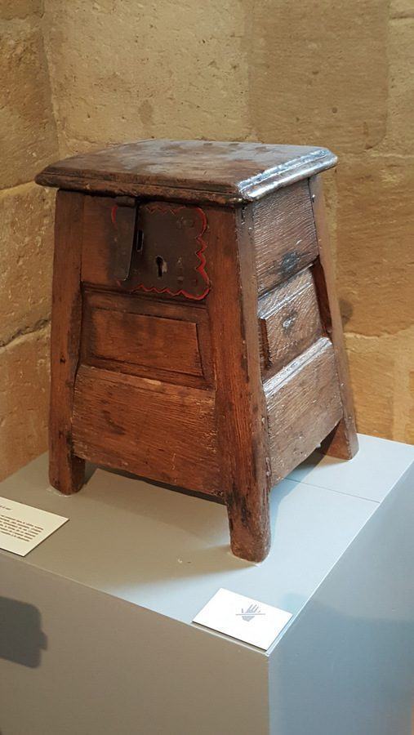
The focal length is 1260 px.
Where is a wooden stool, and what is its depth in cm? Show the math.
Location: (196, 320)
Edge pixels: (170, 140), (238, 555)
Apparent size = sqrt((238 - 170)^2 + (555 - 140)^2) = 421 px
Actual size ≈ 60.2 cm
Distance from the camera = focal length * actual size / apparent size = 1260 * 60.2 / 421 = 180.2 cm
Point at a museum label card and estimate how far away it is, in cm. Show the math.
Location: (242, 618)
Edge pixels: (200, 610), (283, 627)
Apparent size = sqrt((283 - 200)^2 + (627 - 610)^2) = 85 px
Actual size ≈ 11.5 cm
Distance from the camera = focal length * actual size / apparent size = 1260 * 11.5 / 85 = 170.5 cm
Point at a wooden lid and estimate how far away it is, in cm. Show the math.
Location: (188, 169)
Edge pixels: (36, 176), (335, 162)
Apparent size = sqrt((335 - 36)^2 + (176 - 162)^2) = 299 px
Actual size ≈ 41.6 cm
Distance from the camera = focal length * actual size / apparent size = 1260 * 41.6 / 299 = 175.3 cm
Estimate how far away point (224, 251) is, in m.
1.690
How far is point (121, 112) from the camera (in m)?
2.235
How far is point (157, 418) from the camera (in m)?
1.839
